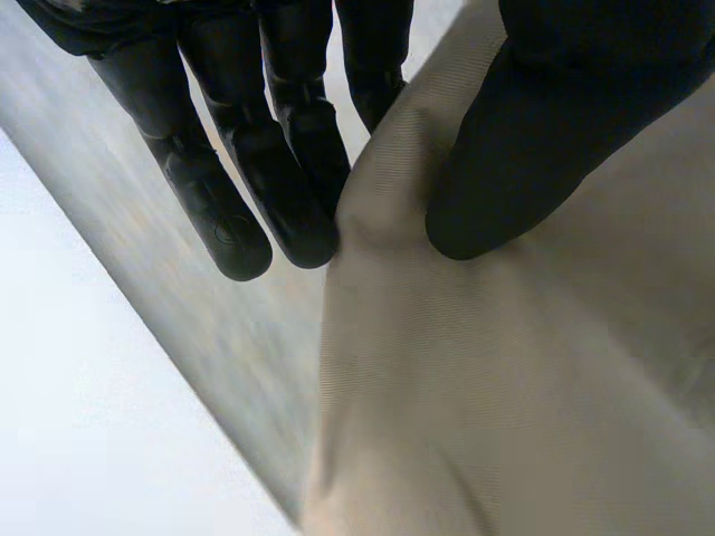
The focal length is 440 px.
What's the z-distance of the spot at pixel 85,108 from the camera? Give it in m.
Around 0.612 m.
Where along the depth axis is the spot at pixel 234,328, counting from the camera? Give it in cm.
Around 54.1 cm.
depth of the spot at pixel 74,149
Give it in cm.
61.2 cm.
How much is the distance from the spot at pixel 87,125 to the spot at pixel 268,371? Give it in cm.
approx 43.2 cm
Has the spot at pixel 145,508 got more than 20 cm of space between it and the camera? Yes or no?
yes
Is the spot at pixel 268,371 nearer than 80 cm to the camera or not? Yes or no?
yes
